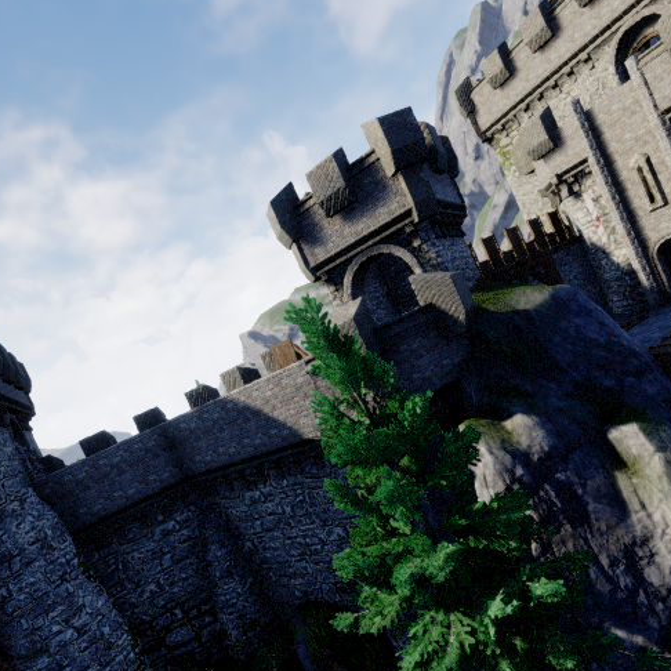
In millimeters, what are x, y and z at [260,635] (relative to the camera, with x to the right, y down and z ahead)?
(-3169, 12615, 17473)

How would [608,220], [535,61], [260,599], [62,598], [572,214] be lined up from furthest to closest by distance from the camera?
[535,61] > [572,214] > [608,220] > [260,599] > [62,598]

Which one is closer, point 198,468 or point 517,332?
point 517,332

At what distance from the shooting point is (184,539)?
18.7 metres

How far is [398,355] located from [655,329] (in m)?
13.0

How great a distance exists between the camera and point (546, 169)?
85.8ft

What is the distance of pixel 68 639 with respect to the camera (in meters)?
14.3

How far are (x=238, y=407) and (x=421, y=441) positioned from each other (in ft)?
31.4

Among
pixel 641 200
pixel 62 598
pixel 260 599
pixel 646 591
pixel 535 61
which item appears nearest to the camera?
pixel 646 591

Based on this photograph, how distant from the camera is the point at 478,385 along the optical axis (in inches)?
539

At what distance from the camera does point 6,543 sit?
14687 mm

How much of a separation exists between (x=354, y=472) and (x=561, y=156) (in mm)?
22753

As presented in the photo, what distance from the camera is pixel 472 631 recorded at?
7.32m

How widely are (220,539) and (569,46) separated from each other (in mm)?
31932

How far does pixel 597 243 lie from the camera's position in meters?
25.3

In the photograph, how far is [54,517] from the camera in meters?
15.9

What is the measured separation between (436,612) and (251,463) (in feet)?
34.3

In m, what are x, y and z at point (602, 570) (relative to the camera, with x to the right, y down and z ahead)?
(6.53, 5.80, 10.72)

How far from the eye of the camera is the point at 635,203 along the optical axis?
2318 centimetres

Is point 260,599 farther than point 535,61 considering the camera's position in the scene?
No

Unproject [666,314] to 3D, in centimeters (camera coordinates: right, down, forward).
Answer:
(1525, -89, 2131)

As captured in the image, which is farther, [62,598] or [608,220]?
[608,220]

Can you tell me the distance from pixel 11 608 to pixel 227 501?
817 cm
